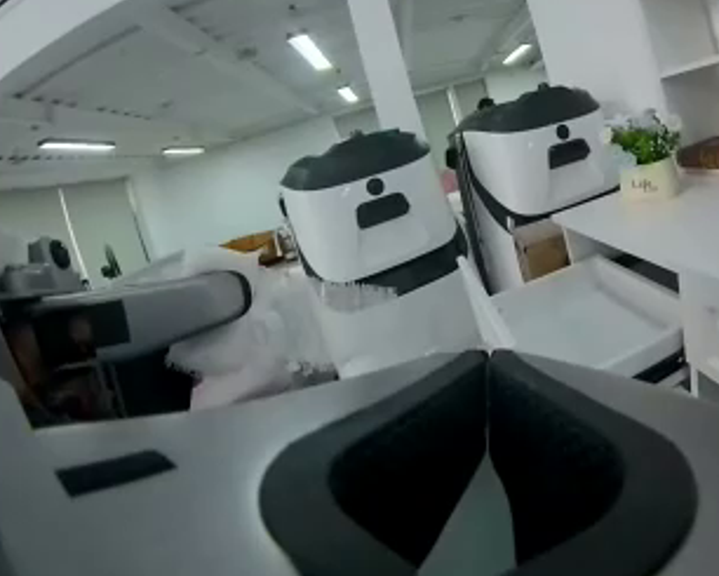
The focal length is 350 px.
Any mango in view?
No
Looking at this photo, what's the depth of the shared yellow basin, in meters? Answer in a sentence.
No shared yellow basin in view, so I can't say.
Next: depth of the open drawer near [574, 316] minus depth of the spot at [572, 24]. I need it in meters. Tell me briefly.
Looks like -0.39 meters.
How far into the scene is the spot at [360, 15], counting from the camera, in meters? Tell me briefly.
1.54 meters or so.
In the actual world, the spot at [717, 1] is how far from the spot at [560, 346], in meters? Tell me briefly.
Estimated: 0.94 meters.
